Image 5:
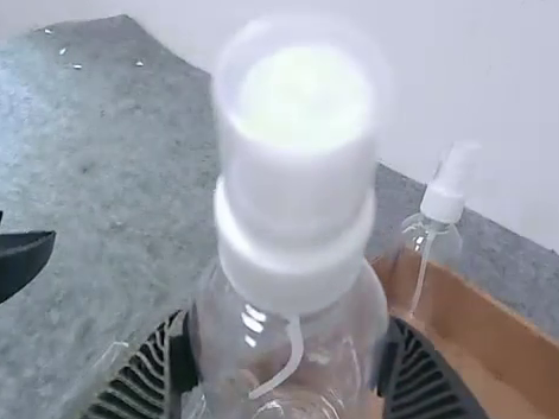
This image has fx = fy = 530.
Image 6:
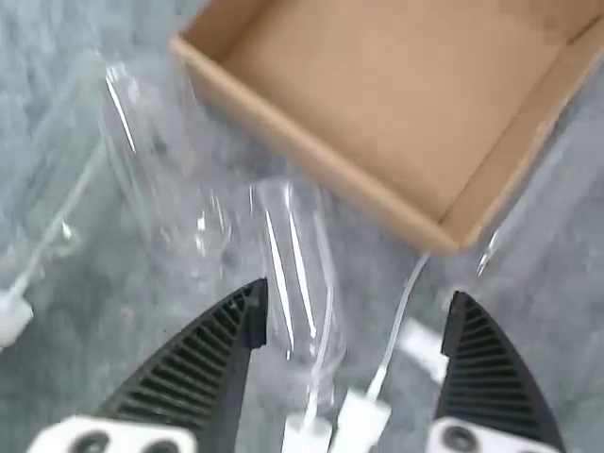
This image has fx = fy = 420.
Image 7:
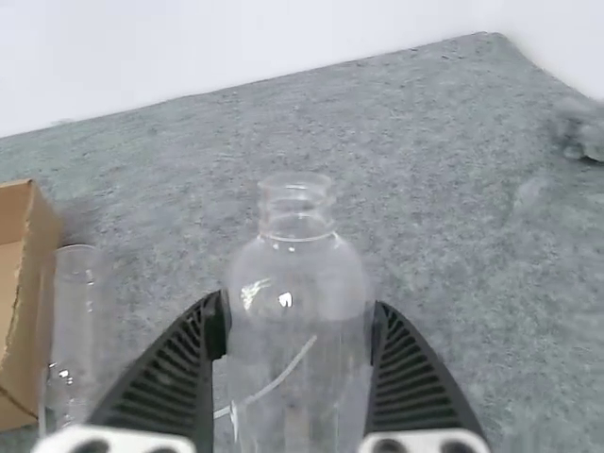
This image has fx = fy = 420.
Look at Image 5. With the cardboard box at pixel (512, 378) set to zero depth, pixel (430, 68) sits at 13.0 centimetres.
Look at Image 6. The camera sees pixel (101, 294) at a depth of 22.5 centimetres.
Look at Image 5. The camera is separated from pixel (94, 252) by 40.4 centimetres.
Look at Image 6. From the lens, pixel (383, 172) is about 23.1 centimetres away.
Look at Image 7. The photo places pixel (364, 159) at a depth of 36.9 centimetres.
